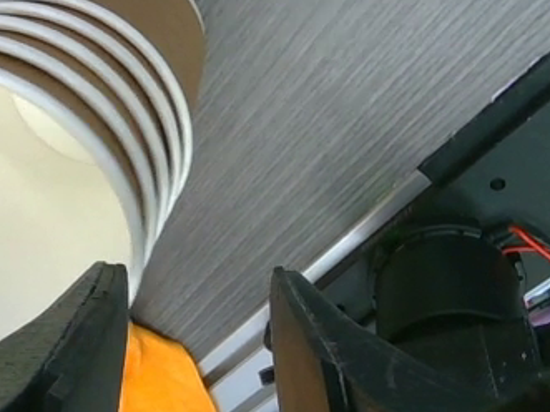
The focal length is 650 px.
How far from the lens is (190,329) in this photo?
37.3 cm

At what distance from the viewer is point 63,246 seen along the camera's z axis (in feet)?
0.645

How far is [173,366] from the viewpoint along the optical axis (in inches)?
15.03

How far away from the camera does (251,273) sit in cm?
34.4

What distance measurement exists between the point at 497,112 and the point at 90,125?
193 mm

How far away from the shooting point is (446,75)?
0.272m

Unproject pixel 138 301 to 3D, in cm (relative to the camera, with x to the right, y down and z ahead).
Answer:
(-7.7, 5.4, 36.5)

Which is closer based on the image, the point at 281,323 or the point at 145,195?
the point at 281,323

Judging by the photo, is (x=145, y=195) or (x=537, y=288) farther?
(x=537, y=288)

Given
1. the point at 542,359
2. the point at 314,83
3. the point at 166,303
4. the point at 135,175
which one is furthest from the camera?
the point at 166,303

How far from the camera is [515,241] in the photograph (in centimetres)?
30.6

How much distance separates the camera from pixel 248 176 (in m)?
0.310

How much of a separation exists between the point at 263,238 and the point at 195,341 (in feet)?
0.290

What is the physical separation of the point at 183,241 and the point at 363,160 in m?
0.103

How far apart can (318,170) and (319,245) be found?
43 millimetres

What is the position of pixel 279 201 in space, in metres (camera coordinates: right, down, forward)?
(0.002, -0.002, 0.316)

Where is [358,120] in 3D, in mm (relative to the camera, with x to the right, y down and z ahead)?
(36, -37, 288)

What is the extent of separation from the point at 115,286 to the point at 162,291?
23.5cm

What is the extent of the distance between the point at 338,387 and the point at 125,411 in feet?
1.144

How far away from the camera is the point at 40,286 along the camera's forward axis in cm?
18.6

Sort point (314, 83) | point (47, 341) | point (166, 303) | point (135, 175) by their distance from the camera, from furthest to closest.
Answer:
point (166, 303) > point (314, 83) > point (135, 175) > point (47, 341)

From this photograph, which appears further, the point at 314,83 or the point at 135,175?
the point at 314,83

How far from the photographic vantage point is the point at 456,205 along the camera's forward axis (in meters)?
0.300
